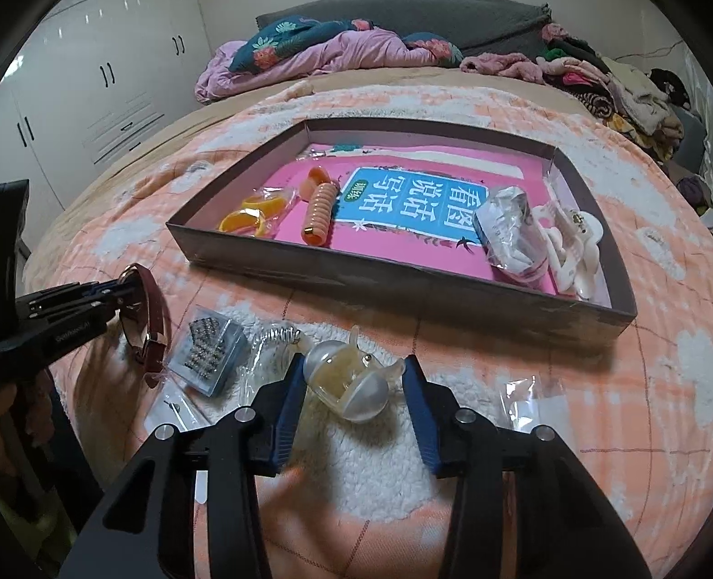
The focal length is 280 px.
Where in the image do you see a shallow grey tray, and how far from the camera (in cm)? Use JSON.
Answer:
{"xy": [403, 279], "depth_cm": 12.4}

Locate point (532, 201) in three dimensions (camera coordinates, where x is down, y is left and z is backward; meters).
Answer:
(-0.080, -0.159, -0.205)

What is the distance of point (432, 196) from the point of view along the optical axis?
0.208 metres

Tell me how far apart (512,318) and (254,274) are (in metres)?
0.152

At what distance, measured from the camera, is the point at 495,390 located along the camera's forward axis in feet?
0.387

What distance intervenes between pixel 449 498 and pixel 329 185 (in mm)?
219

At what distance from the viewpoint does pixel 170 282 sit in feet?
0.620

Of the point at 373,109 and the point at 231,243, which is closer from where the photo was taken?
the point at 231,243

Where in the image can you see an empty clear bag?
(532, 399)

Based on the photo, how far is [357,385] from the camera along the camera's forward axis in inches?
3.79

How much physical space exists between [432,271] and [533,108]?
2.104ft

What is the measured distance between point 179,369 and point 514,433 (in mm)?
158

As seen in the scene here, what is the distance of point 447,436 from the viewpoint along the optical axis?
6.8cm

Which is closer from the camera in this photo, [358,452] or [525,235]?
[358,452]

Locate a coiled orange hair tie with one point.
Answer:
(319, 213)

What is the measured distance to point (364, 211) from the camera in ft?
0.668

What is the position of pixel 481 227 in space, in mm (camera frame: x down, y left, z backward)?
(-40, -81, -166)

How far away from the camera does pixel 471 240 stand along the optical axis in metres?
0.176

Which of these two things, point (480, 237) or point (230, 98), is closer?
point (480, 237)

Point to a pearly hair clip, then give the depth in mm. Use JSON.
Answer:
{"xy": [353, 384], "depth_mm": 97}

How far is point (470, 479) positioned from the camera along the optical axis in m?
0.049
